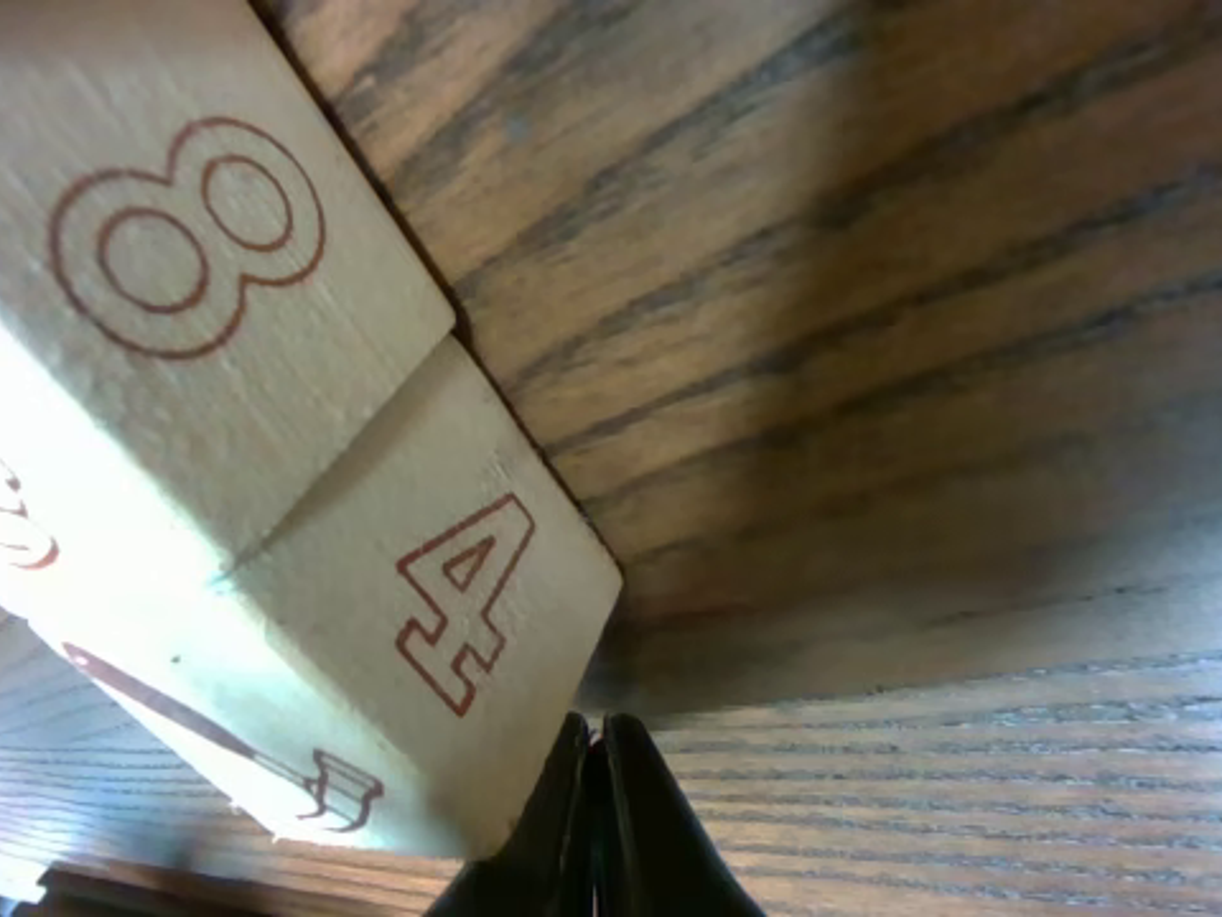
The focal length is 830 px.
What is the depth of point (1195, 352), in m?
0.049
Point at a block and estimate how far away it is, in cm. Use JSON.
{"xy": [352, 683], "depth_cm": 5.5}
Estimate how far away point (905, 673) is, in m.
0.077
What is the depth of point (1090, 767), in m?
0.076
